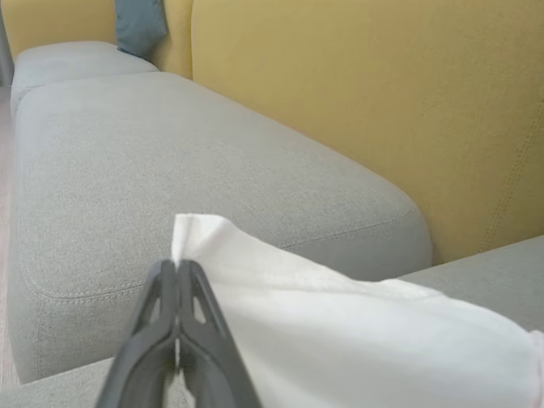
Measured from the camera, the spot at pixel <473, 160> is 0.585 meters away.
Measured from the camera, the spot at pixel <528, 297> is 0.361 meters away.
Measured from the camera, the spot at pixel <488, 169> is 0.577 meters away.
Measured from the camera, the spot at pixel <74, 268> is 0.388 meters away.
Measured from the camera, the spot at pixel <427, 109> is 0.625 meters away.
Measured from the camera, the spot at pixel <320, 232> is 0.504 meters away.
